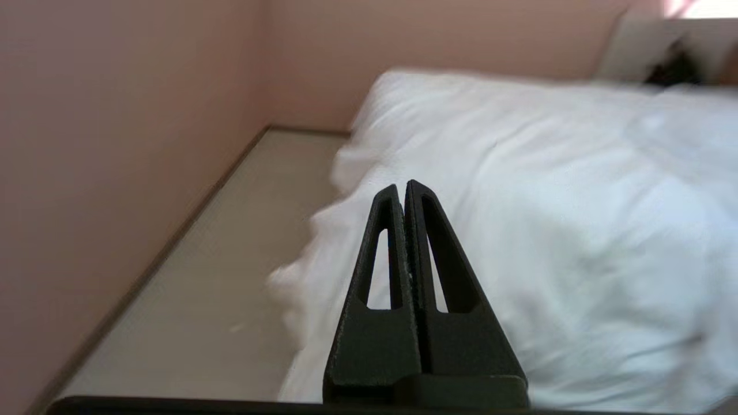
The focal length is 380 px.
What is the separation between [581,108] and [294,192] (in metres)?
1.317

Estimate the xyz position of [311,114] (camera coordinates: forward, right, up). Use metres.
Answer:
(2.842, -0.454, 0.737)

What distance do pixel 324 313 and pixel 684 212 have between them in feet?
2.181

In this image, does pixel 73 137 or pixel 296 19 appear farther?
pixel 296 19

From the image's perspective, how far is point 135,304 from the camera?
3.623 ft

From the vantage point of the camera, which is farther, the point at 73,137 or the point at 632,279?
the point at 73,137

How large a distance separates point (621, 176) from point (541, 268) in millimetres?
291

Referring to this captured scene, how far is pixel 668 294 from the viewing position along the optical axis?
0.635m

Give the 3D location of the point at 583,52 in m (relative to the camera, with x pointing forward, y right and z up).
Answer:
(2.708, 1.544, 1.163)

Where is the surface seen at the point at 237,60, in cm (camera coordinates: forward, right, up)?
(195.3, -70.0, 79.5)

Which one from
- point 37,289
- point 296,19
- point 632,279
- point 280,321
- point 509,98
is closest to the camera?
point 632,279

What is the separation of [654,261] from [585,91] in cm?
156.2

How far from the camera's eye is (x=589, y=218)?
0.645 m

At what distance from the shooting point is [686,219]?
662 millimetres

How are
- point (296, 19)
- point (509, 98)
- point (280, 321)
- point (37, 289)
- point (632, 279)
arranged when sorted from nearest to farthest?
point (632, 279) → point (37, 289) → point (280, 321) → point (509, 98) → point (296, 19)

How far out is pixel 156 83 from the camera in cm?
118.0

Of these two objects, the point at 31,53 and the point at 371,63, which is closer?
the point at 31,53

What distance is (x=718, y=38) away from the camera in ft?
7.287

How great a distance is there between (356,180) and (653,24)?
294.7 cm

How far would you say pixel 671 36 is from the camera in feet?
8.425

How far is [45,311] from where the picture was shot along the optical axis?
0.802 meters

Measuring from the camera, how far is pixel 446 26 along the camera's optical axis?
254.5 centimetres

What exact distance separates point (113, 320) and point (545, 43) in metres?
2.950
